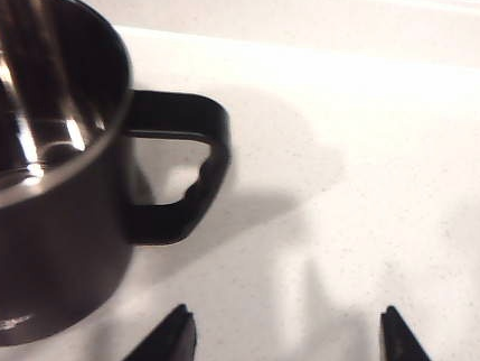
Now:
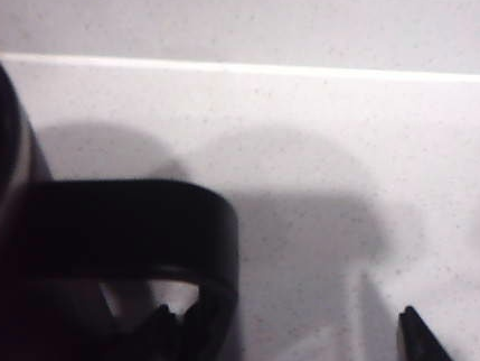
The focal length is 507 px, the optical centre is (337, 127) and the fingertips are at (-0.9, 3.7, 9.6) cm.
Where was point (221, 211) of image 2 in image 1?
[221, 116]
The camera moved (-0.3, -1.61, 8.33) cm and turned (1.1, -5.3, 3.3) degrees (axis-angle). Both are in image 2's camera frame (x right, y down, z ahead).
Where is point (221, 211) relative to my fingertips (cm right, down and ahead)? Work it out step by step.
In image 1: (221, 116)
Lens distortion: small
Without the rotation = (221, 116) rotated by (-1.1, 5.3, -3.3) degrees = (269, 131)
Disparity in y = 131 - 211 = -80 px
Pixels from centre = 131 - 127 = 4 px
Depth = (focal length * move down - pixels from centre * move ahead) / disparity = (507 * (-1.61) - 4 * 8.33) / (-80) = (-816.27 - 33.32) / (-80) = -849.59 / (-80) = 10.6 cm
Right of the camera = (x - centre x) * depth / focal length = (221 - 337) * 10.6 / 507 = -2.4 cm
Down from the camera = (y - centre y) * depth / focal length = (211 - 127) * 10.6 / 507 = 1.8 cm
From the fingertips = (right, down, depth) - fingertips = (-2.4, 1.8, 10.6) - (-0.9, 3.7, 9.6) = (-1.5, -1.9, 1.0) cm
If I closed now, would that point be between the fingertips? no
